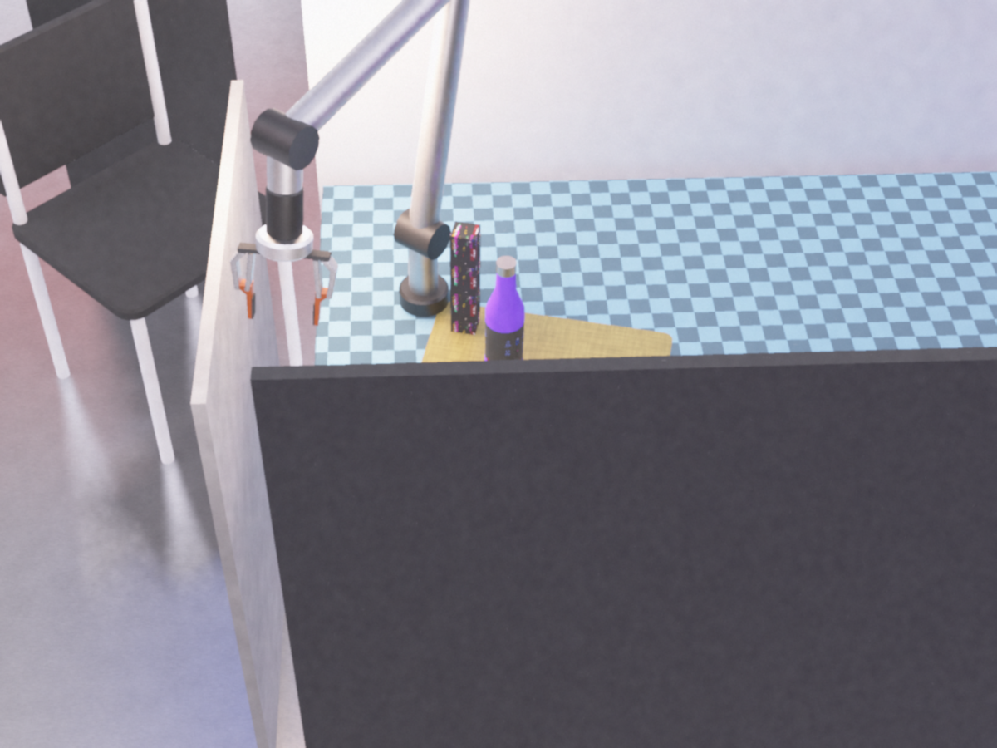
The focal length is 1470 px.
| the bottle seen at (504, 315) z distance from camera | 2.2m |
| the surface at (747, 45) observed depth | 2.5m |
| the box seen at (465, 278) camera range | 2.3m |
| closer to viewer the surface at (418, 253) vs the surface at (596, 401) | the surface at (596, 401) |
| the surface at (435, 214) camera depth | 2.3m |
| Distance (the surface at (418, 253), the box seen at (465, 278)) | 0.1m |
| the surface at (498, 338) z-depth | 2.2m |
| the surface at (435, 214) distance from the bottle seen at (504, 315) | 0.2m |
